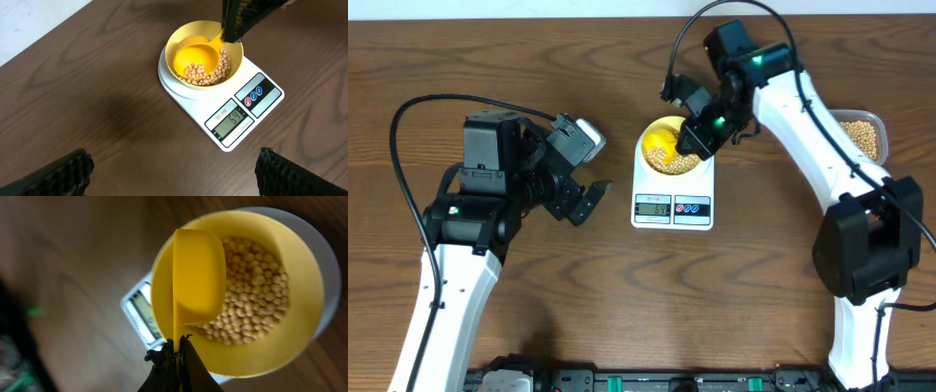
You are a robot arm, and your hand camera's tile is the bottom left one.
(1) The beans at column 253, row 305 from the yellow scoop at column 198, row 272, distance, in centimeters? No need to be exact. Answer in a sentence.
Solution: My estimate is 8cm.
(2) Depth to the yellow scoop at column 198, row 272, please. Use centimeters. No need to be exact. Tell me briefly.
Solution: Close to 9cm.
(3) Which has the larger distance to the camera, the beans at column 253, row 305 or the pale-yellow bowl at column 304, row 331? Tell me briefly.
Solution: The beans, by depth.
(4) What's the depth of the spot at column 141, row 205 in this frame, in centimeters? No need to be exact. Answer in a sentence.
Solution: It's about 24cm away.
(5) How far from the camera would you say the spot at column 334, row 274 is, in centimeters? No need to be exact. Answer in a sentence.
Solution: That's 14cm.
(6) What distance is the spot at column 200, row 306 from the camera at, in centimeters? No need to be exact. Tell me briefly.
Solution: 10cm, roughly.
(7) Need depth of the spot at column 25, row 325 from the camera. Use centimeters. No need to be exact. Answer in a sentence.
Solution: I'd say 38cm.
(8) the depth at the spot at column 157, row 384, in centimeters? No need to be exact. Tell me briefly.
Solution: Roughly 6cm from the viewpoint.
